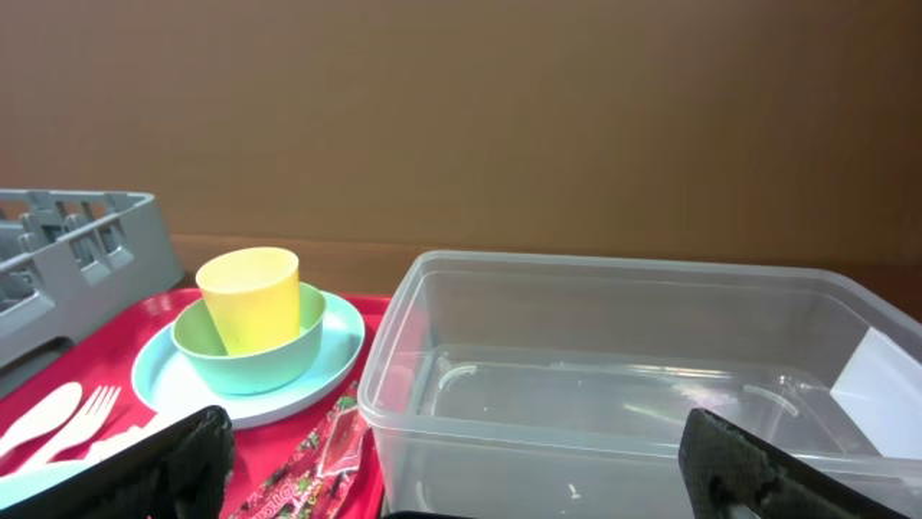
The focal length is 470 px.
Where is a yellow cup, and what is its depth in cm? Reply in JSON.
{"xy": [232, 289], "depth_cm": 36.0}
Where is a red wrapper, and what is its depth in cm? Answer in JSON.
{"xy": [303, 492], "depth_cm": 27.6}
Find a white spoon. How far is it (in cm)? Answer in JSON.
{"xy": [43, 418], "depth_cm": 33.0}
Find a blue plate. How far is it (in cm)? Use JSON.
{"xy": [170, 389], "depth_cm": 36.1}
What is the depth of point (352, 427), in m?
0.32
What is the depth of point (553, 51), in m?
0.51
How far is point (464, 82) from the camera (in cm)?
53.7
